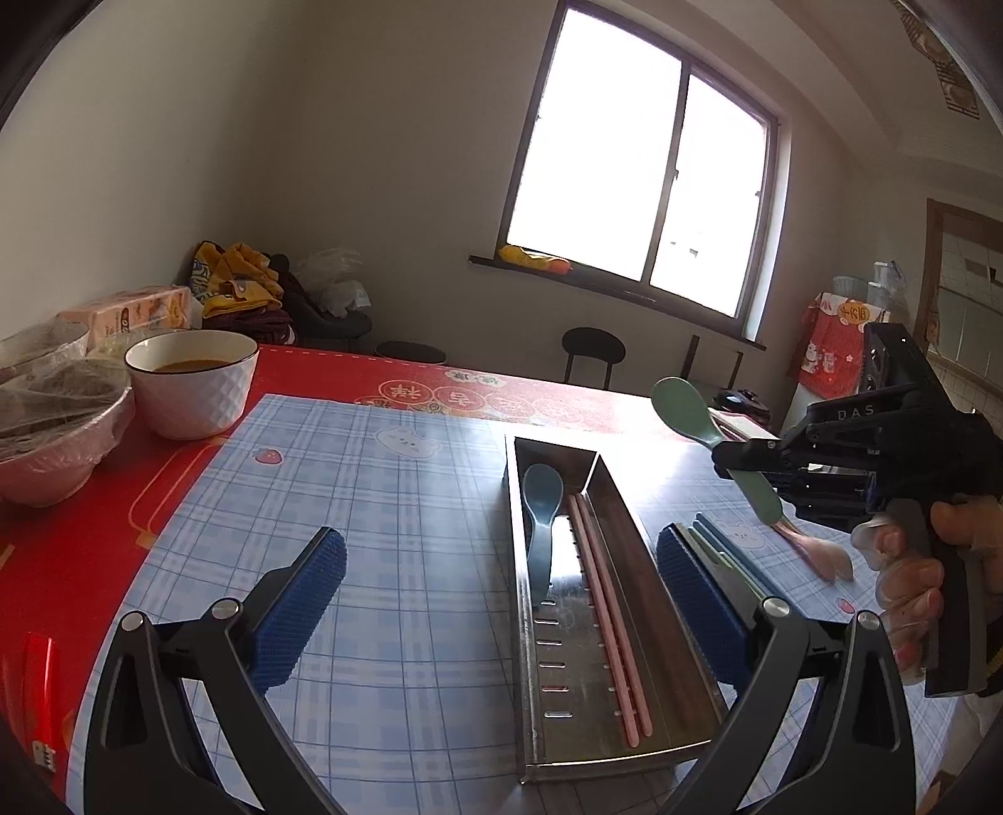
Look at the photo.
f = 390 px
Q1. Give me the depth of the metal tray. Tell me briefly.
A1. Maybe 13.9 cm.

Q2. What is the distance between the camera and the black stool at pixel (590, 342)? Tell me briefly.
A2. Roughly 136.8 cm.

